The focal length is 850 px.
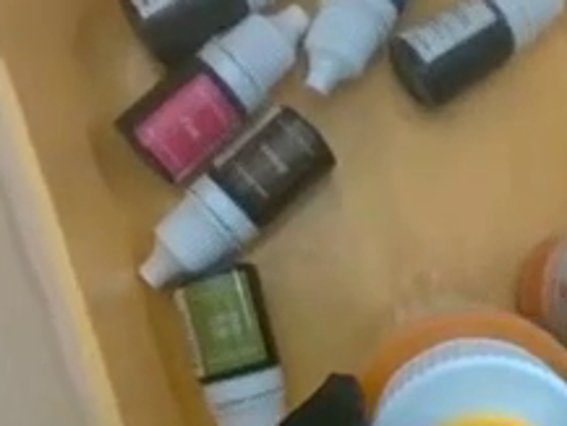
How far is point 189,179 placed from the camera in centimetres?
19.3

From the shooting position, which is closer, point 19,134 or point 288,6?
point 19,134

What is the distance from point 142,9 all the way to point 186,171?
3.6 centimetres

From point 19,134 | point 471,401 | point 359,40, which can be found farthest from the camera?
point 359,40

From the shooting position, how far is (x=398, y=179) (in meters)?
0.201

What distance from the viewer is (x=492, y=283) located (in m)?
0.197

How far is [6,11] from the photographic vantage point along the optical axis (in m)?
0.165

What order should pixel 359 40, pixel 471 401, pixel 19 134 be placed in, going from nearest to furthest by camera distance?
pixel 471 401 < pixel 19 134 < pixel 359 40

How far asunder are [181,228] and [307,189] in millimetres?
32

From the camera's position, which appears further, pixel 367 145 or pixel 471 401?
pixel 367 145

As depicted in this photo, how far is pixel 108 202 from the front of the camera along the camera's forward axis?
19.3 cm

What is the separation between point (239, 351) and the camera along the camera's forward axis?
179mm

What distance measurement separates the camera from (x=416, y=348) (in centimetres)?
11.3

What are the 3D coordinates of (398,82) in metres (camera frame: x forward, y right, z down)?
(0.203, 0.028, -0.031)

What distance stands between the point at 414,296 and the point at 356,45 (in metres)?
0.059

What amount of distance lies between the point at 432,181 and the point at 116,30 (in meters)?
0.080

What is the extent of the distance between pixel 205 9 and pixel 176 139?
0.030 metres

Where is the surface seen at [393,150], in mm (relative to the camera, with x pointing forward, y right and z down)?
(202, 26, -15)

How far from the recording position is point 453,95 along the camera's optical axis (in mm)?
195

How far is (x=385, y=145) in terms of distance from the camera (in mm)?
202

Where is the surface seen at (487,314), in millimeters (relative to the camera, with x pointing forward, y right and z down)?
(116, 29, 14)

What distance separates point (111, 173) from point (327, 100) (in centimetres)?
5.2
